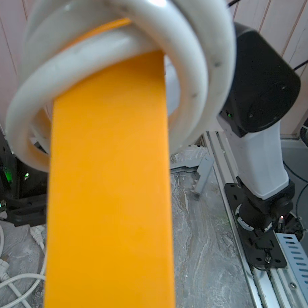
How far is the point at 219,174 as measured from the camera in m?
0.65

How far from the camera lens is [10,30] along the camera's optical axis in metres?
0.54

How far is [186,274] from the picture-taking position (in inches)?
17.55

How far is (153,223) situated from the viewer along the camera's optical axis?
0.06m

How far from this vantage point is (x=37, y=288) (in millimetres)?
380

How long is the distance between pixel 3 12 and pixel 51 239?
68.2 cm

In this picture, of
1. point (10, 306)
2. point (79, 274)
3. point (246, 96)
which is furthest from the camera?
point (10, 306)

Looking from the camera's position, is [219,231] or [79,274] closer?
[79,274]

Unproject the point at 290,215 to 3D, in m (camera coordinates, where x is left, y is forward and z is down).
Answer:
(-0.301, 0.582, 0.133)

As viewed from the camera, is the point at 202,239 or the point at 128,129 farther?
the point at 202,239

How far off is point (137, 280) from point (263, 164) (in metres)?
0.37

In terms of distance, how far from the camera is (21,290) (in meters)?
0.37

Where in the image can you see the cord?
(206, 48)

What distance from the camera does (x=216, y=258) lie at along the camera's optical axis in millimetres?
478

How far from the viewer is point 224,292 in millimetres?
434

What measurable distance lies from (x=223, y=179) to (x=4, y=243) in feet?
1.82

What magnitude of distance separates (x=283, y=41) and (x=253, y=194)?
0.39m

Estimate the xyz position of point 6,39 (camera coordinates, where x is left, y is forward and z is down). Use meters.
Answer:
(0.393, 0.544, -0.290)
